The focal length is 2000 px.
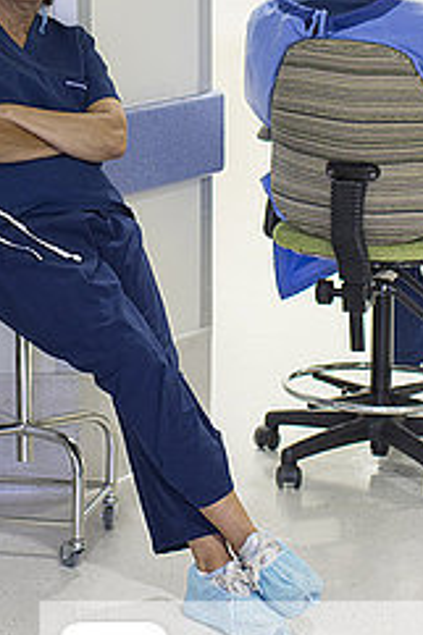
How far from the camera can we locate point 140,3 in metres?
4.37

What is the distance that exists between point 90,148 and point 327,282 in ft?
2.90

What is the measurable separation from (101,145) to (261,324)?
6.56 ft

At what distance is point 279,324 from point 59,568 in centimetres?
195

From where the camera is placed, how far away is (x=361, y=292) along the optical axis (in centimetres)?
433

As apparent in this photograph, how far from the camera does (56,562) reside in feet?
13.2

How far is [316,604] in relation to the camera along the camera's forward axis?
3.82 meters

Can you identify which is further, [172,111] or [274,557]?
[172,111]

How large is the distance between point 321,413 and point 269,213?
51cm

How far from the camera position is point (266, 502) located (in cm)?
438

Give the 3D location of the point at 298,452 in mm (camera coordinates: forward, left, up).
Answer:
(4432, -189, -294)

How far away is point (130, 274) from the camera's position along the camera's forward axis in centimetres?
395

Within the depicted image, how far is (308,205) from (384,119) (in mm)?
285

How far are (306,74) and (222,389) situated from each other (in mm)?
1234

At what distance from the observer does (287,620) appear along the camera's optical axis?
3752 millimetres

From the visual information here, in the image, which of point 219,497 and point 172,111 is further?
point 172,111

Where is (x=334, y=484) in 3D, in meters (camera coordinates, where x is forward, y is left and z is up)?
(4.50, -0.27, -0.37)

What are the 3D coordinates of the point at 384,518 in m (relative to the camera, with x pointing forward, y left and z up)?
(4.28, -0.36, -0.42)

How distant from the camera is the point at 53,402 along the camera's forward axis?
4373 mm

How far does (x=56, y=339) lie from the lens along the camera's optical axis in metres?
3.77

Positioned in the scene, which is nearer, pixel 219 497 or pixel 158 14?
pixel 219 497
